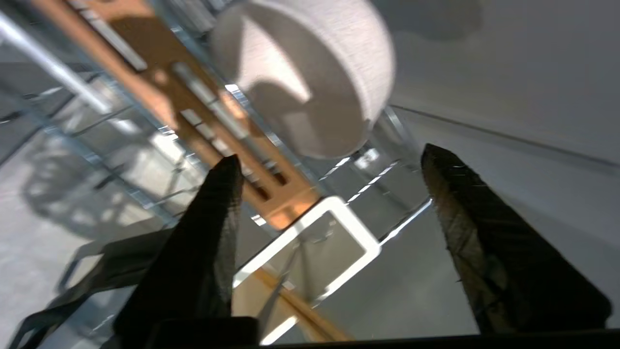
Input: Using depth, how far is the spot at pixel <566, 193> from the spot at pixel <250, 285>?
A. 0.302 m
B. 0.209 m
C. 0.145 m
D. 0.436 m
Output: A
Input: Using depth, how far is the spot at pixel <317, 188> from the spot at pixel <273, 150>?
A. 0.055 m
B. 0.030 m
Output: A
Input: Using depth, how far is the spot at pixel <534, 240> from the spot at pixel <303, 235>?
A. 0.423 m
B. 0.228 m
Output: B
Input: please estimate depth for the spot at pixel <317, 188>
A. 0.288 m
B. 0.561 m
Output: A
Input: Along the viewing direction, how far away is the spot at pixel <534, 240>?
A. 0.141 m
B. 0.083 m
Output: B
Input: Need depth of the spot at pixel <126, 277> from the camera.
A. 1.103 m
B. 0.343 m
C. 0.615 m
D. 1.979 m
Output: C
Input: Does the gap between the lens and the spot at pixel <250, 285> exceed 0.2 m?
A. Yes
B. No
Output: A
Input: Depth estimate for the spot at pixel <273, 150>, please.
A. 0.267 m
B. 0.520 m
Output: A
